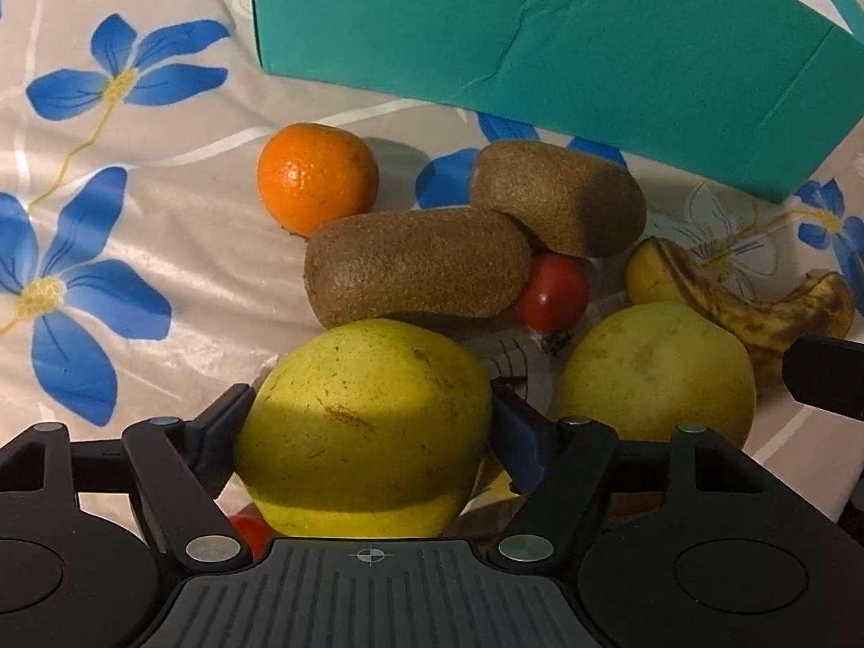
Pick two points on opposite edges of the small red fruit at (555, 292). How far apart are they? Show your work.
Physical span ≈ 2.8 cm
Edge pixels: (540, 333), (569, 257)
Span in the image = √((569 − 540)² + (333 − 257)²) = 81 px
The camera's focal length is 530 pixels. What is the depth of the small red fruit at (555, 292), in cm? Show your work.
Depth = focal length × physical span / span in the image = 530 × 2.8 / 81 = 18.3 cm
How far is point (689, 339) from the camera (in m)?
0.125
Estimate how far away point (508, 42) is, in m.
0.190
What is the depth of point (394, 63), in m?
0.211
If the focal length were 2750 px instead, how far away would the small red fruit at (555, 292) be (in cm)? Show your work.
Depth = focal length × physical span / span in the image = 2750 × 2.8 / 81 = 95.1 cm
